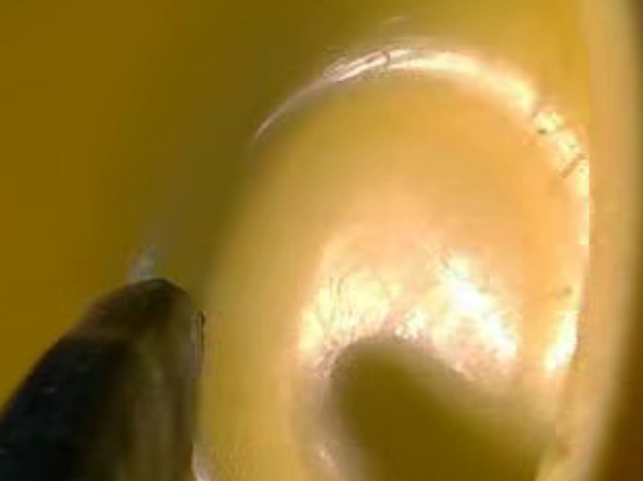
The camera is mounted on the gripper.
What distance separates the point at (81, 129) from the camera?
Maybe 14.2 centimetres.
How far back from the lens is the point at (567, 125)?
Roughly 10.7 centimetres from the viewpoint.
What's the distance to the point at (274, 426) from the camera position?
About 13.1 centimetres from the camera.
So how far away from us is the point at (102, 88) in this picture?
About 14.1 centimetres.
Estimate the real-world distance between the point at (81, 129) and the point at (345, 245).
Approximately 5.0 centimetres.
